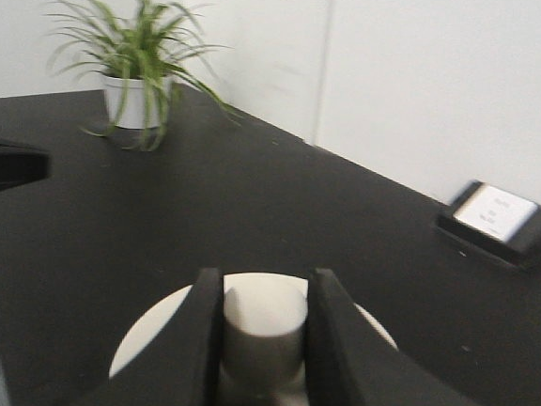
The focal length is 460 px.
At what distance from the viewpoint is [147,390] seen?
0.257ft

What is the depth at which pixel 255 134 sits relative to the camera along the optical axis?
3.870ft

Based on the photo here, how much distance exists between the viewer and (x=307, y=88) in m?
1.13

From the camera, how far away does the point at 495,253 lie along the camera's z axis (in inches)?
28.09

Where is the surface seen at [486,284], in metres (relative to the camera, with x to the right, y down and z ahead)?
(0.297, 0.112, 0.650)

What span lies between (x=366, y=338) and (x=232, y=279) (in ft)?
0.16

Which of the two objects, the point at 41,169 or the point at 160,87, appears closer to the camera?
the point at 41,169

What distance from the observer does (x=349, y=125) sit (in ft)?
3.39

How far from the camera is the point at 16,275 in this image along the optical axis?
609 millimetres

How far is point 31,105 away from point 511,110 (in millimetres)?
1190

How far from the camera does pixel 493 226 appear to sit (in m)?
0.72

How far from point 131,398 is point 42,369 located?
0.47m

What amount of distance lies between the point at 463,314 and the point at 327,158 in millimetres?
537

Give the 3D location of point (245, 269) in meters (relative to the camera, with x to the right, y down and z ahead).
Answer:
(-0.034, 0.092, 0.647)

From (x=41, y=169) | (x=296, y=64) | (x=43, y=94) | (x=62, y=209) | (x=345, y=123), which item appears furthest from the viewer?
(x=43, y=94)

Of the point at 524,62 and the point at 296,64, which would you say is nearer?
the point at 524,62

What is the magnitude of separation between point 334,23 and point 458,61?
12.65 inches

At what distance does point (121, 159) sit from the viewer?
98.1cm

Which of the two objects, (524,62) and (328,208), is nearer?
(524,62)

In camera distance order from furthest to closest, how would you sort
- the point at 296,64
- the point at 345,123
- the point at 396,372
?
the point at 296,64, the point at 345,123, the point at 396,372

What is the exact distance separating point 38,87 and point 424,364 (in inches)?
52.90

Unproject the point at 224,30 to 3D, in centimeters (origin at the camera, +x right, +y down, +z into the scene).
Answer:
(-13.6, -51.9, 138.3)

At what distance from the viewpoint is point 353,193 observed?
2.935 ft
